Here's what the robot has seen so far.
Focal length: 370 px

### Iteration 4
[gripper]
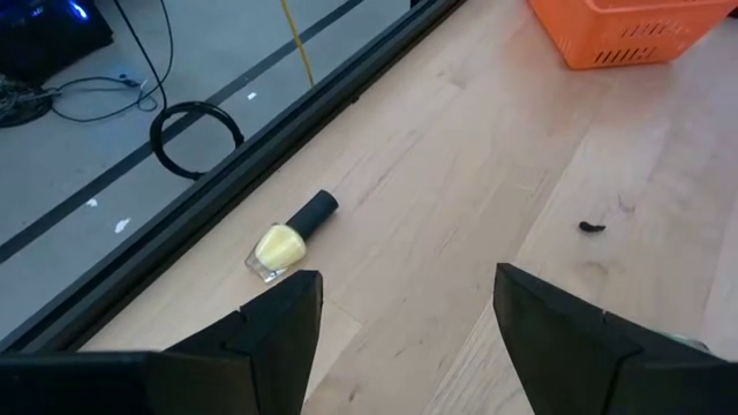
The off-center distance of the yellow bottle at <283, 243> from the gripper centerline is 5.9 cm to the left.
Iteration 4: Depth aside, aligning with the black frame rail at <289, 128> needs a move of 6.6 cm to the left and 2.2 cm up.

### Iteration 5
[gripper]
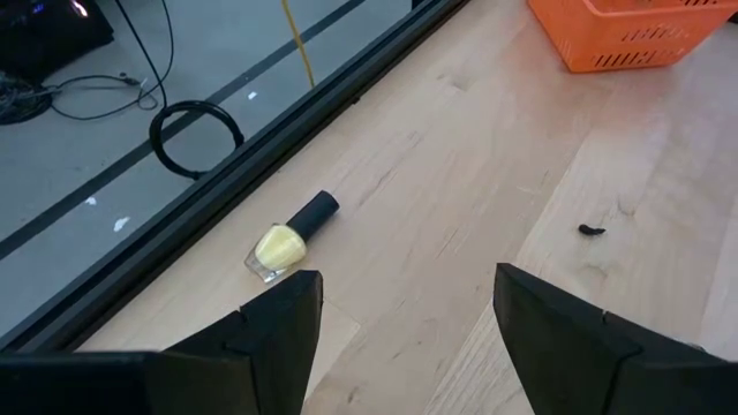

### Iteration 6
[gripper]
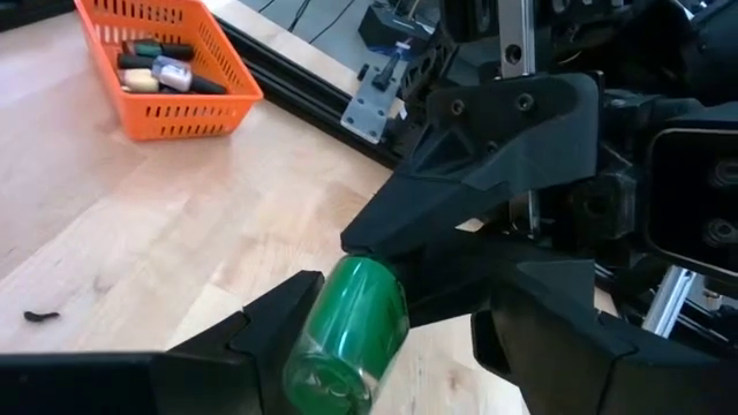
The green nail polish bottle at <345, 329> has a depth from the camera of 7.3 cm.
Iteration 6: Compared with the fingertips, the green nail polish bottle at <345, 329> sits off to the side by 1.5 cm to the left.
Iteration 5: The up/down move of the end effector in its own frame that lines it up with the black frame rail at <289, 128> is 2.2 cm up.
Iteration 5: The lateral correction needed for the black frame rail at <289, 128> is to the left.
